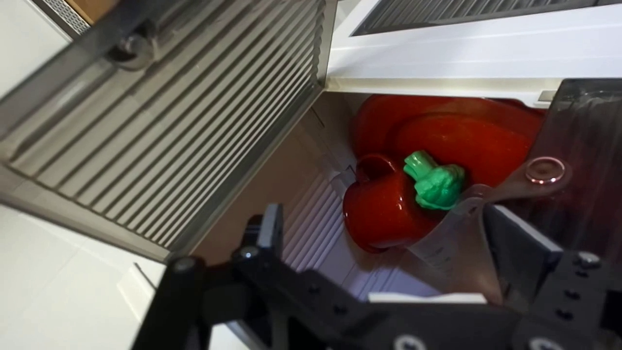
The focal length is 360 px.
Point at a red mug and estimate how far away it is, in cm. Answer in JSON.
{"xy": [389, 222], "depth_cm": 37.3}
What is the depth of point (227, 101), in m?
0.212
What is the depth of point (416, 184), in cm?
34.8
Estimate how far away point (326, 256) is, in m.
0.462
